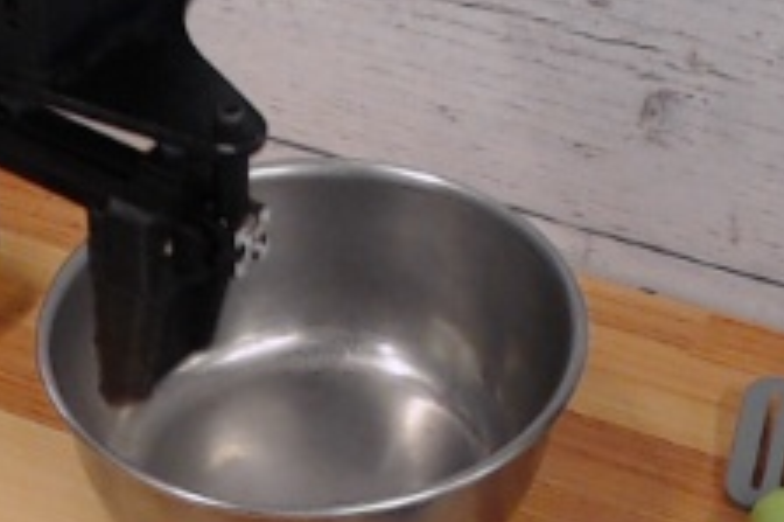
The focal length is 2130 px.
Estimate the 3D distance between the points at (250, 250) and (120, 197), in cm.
2.5
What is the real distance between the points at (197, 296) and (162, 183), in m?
0.04
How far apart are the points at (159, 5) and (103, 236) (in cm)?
4.5
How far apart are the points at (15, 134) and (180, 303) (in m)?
0.04
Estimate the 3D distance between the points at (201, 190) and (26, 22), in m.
0.04
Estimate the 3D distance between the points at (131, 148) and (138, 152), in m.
0.002
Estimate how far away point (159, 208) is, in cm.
36.4
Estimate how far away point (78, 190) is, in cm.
38.5
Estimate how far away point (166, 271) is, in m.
0.37
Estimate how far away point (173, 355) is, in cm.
40.8
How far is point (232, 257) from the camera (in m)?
0.37
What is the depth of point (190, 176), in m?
0.37
